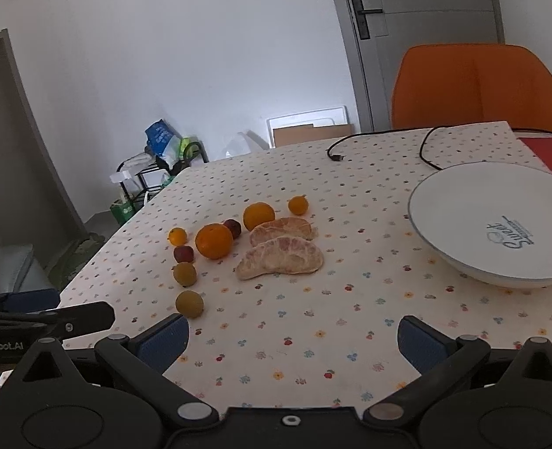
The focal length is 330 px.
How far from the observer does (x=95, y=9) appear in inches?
64.71

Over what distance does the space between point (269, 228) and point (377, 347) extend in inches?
7.50

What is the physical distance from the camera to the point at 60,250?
2.411m

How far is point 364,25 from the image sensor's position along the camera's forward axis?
142.4 cm

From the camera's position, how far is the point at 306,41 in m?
1.566

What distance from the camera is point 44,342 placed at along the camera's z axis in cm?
7.3

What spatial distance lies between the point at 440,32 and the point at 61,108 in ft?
8.821

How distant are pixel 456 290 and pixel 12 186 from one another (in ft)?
9.471

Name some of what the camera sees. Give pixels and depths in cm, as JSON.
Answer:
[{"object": "empty white bowl", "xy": [505, 229], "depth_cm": 27.5}]

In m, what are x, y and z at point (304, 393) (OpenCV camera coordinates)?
(0.019, 0.116, 0.205)

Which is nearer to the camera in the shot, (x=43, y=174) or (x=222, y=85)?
(x=222, y=85)

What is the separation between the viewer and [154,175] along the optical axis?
2.203 metres

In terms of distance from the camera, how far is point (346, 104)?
67.22 inches

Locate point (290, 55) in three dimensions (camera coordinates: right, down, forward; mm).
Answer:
(69, -928, 1632)

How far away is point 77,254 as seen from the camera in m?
2.289

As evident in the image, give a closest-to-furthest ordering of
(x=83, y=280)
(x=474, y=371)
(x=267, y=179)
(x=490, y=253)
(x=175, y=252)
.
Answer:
(x=474, y=371) → (x=490, y=253) → (x=175, y=252) → (x=83, y=280) → (x=267, y=179)

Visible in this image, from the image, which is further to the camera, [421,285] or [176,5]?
[176,5]

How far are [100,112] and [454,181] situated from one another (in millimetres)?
2453
